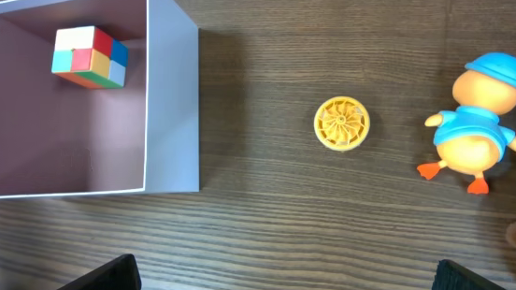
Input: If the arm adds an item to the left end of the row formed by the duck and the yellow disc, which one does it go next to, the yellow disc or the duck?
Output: the yellow disc
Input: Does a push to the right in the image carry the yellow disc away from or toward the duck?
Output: toward
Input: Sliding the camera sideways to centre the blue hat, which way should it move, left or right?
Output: right
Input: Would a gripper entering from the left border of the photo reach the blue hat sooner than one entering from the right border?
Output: no
